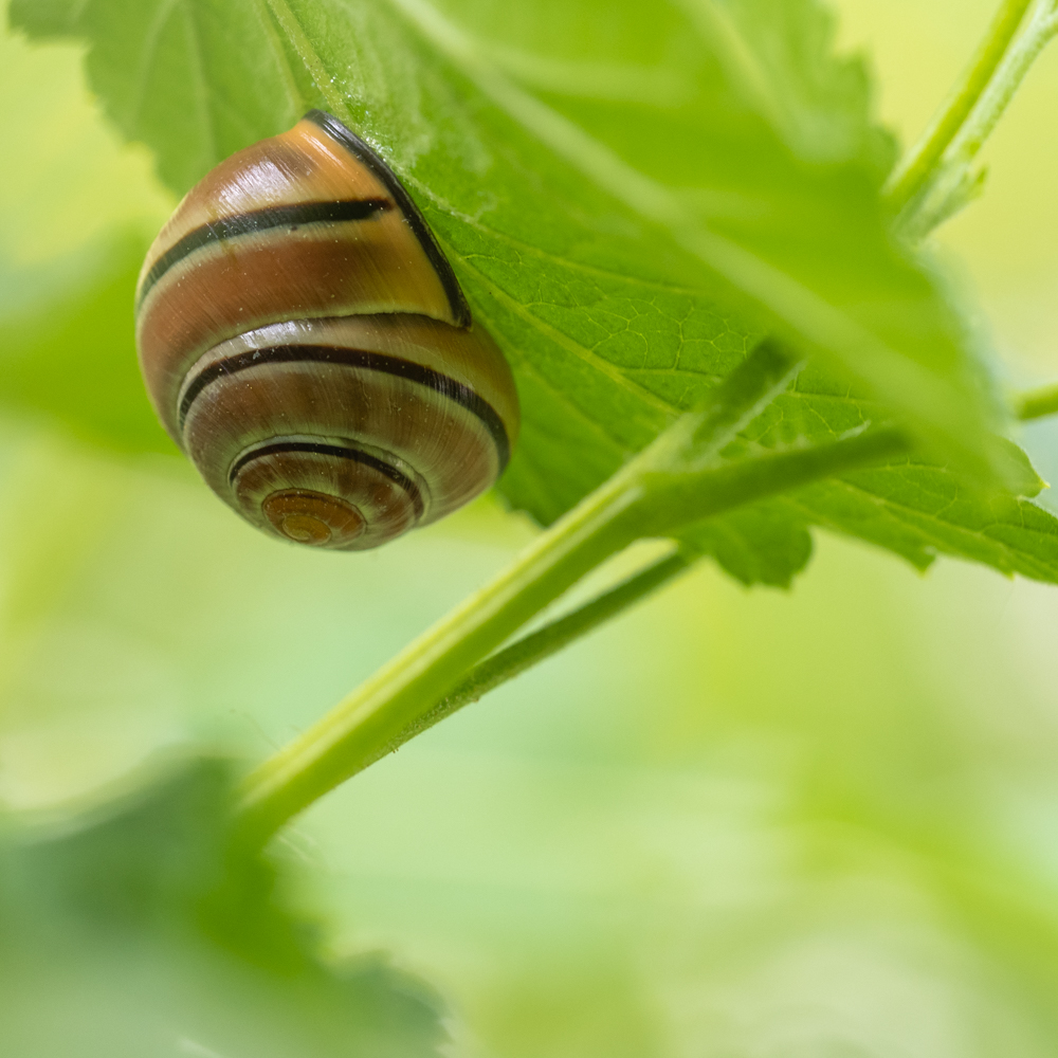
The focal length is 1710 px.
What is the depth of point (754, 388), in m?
0.074
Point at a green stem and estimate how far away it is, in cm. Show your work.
Pixel: (518, 604)
Edges: (243, 795), (883, 430)
Span in pixels = sqrt((883 - 243)^2 + (795 - 430)^2) = 737 px
Physical span ≈ 3.4 cm
Depth = focal length * physical span / span in pixels = 1710 * 3.4 / 737 = 7.9 cm
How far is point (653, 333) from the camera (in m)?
0.084
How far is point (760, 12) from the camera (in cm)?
6.2
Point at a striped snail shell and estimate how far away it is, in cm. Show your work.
Pixel: (321, 345)
Edges: (225, 161), (413, 526)
Span in pixels = sqrt((413 - 225)^2 + (526 - 161)^2) = 411 px
Physical span ≈ 2.1 cm
Depth = focal length * physical span / span in pixels = 1710 * 2.1 / 411 = 8.7 cm
